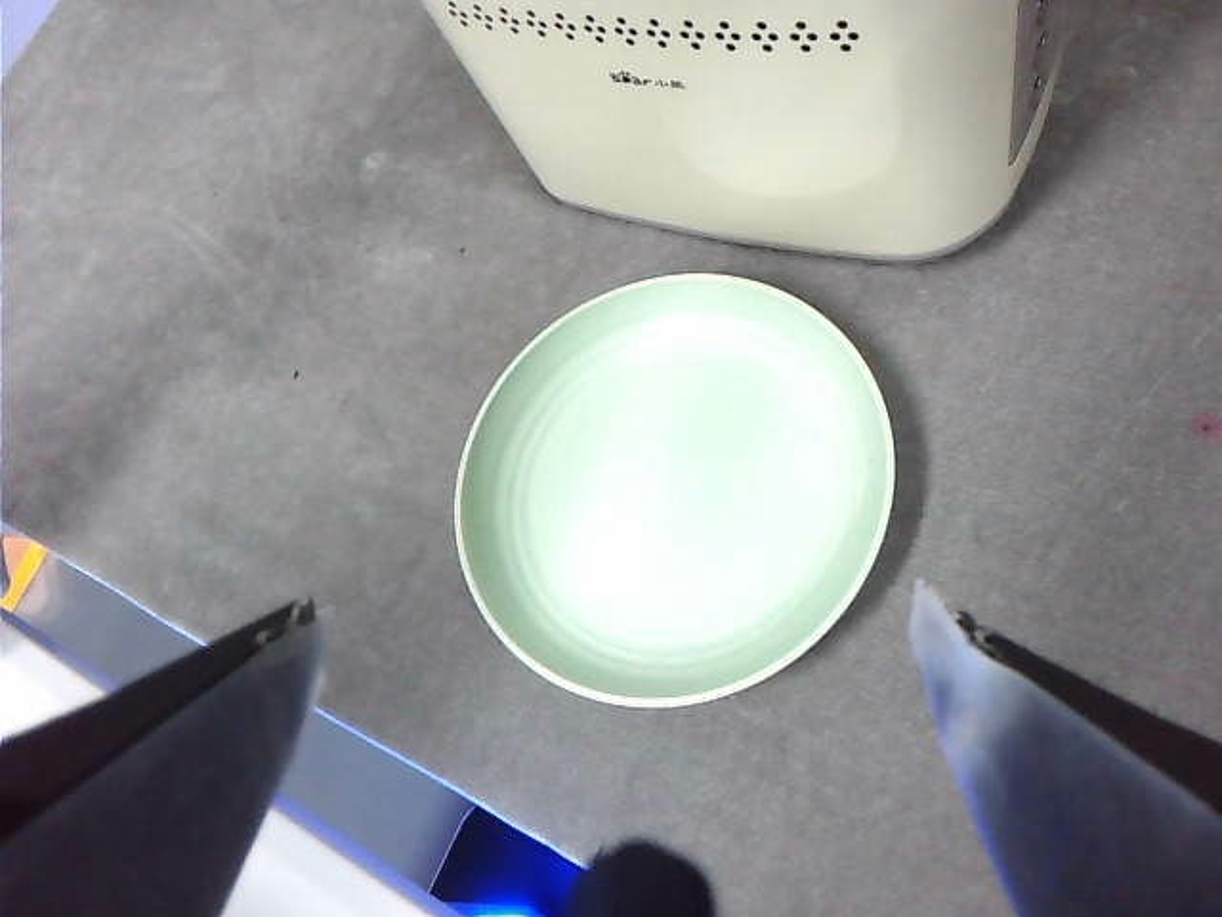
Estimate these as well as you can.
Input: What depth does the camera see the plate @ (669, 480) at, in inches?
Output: 15.7 in
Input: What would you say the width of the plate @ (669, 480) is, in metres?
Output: 0.198 m
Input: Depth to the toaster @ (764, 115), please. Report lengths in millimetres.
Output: 323 mm
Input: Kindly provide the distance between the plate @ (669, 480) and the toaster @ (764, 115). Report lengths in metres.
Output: 0.161 m
